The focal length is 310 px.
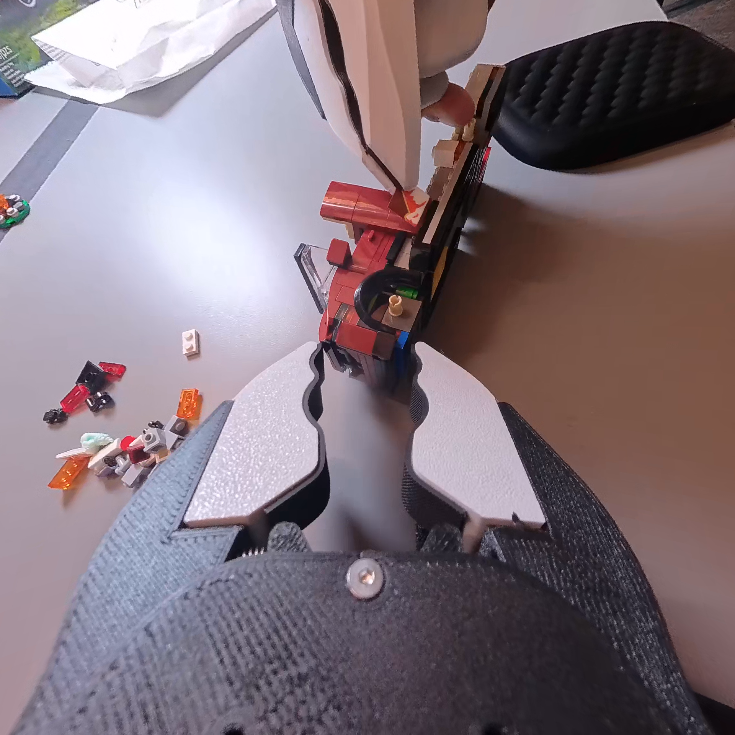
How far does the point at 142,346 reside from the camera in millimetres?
197

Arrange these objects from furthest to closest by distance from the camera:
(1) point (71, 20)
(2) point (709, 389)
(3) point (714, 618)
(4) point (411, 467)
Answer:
(1) point (71, 20)
(2) point (709, 389)
(3) point (714, 618)
(4) point (411, 467)

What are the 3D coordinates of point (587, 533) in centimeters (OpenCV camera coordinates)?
(4.3, 3.2, 6.0)

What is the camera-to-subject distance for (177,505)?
64 millimetres

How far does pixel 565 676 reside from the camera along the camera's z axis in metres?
0.041

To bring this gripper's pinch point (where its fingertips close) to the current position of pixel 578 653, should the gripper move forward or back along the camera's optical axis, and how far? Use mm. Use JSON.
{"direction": "back", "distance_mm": 102}

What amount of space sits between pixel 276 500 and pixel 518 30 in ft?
1.532

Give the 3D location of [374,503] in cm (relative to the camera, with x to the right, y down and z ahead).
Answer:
(0.3, 6.4, 14.6)

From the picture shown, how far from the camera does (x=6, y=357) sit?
20.4cm

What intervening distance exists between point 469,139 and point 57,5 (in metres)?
0.551

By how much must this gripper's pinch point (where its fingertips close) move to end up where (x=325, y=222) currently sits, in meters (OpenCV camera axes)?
(-0.030, -0.098, 0.082)

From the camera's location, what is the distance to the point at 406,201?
13.0 cm

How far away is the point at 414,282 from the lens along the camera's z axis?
132 millimetres

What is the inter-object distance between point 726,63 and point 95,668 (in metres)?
0.431

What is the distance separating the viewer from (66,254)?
240mm

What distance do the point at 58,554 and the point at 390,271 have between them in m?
0.208

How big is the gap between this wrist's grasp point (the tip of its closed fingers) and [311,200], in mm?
158

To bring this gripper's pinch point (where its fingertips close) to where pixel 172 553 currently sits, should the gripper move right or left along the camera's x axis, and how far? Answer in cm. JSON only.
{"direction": "left", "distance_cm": 3.5}

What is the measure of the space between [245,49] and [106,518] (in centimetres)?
48.4

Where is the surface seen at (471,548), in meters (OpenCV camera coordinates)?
(0.022, 0.039, 0.066)

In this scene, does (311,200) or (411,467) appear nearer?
(411,467)

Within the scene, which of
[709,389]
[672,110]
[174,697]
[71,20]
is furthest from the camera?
[71,20]

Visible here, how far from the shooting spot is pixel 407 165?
116mm

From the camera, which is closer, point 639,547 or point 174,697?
point 174,697

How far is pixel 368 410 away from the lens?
16.5cm

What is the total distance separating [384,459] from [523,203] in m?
0.198
